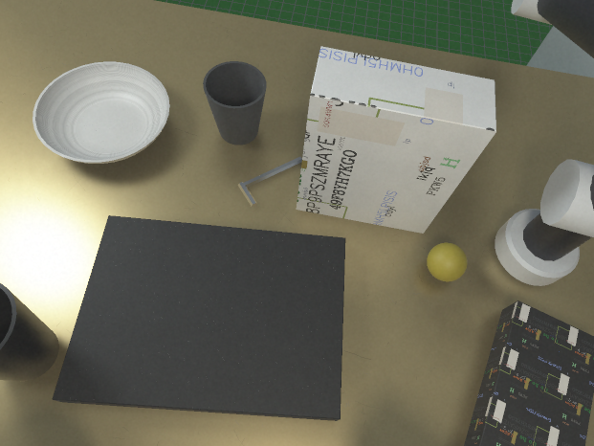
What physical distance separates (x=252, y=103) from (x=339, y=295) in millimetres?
228

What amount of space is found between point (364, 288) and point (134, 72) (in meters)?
0.390

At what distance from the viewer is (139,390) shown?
408 mm

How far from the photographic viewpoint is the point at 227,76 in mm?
532

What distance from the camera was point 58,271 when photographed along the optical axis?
1.574 feet

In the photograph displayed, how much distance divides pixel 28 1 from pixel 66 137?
10.44 inches

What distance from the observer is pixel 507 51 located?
2062 mm

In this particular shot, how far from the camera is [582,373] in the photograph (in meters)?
0.424

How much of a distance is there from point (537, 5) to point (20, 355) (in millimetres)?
652

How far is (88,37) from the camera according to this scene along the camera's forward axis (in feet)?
2.074

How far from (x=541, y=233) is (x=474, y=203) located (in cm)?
10.4

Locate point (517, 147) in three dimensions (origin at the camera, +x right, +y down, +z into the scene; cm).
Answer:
(30.0, -10.2, 59.3)

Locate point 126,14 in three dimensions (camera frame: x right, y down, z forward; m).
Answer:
(-0.244, -0.300, 0.658)

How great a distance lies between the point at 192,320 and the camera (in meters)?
0.439

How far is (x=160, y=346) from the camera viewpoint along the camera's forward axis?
0.426 m

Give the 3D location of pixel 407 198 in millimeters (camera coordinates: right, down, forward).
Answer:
(117, -25, 464)

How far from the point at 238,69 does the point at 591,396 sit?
0.504 metres

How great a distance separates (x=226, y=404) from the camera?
0.407 meters
